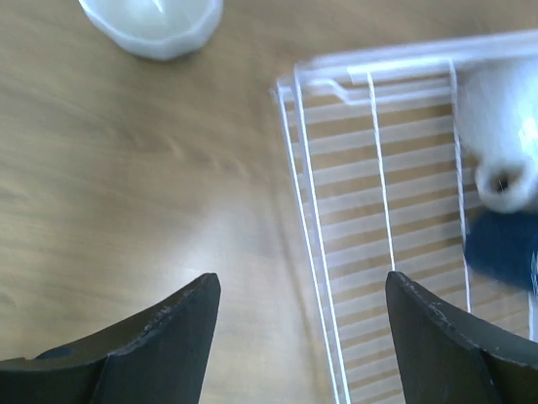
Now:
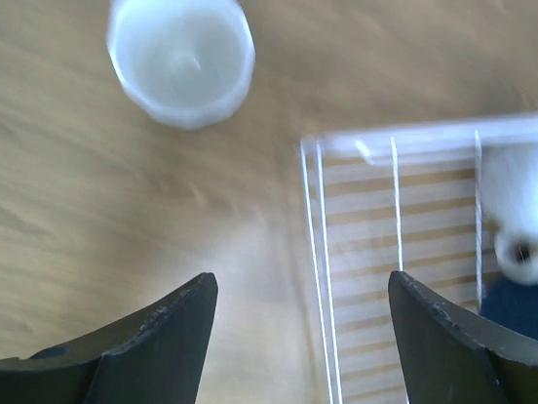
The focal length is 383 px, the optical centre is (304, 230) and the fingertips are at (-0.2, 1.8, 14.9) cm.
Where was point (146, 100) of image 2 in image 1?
[112, 28]
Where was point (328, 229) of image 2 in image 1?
[313, 171]
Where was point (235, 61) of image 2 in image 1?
out of view
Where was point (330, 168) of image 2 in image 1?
[308, 107]
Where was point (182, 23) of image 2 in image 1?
out of view
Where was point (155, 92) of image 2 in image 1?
[121, 22]
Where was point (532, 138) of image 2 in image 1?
[506, 58]
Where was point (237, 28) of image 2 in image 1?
out of view
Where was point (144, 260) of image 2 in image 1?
[125, 219]
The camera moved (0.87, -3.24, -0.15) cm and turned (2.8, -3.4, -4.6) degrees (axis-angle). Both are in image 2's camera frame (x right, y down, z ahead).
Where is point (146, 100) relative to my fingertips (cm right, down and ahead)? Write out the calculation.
Same point in image 1: (112, 28)
Lens distortion: small
With the camera's turn undone = (112, 28) rotated by (-2.8, 3.4, 4.6) degrees = (159, 43)
Parallax in y = 43 - 100 = -57 px
Pixels from centre = 43 - 230 = -187 px
Depth = (focal length * move down - pixels from centre * move ahead) / parallax = (383 * (-3.24) - (-187) * (-0.15)) / (-57) = (-1240.92 - 28.05) / (-57) = -1268.97 / (-57) = 22.3 cm
Right of the camera = (x - centre x) * depth / focal length = (146 - 304) * 22.3 / 383 = -9.2 cm
Down from the camera = (y - centre y) * depth / focal length = (100 - 230) * 22.3 / 383 = -7.6 cm
Offset = (right, down, depth) - fingertips = (-9.2, -7.6, 22.3) - (-0.2, 1.8, 14.9) = (-9.0, -9.4, 7.4) cm
Would the fingertips close on that exact spot? no
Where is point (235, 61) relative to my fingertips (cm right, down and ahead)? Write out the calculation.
Same point in image 1: out of view, so can't triangulate
Estimated depth ≈ 24.1 cm
Right of the camera = (x - centre x) * depth / focal length = (235 - 304) * 24.1 / 383 = -4.3 cm
Down from the camera = (y - centre y) * depth / focal length = (61 - 230) * 24.1 / 383 = -10.6 cm
Offset = (right, down, depth) - fingertips = (-4.3, -10.6, 24.1) - (-0.2, 1.8, 14.9) = (-4.1, -12.4, 9.2) cm
Would the fingertips close on that exact spot? no
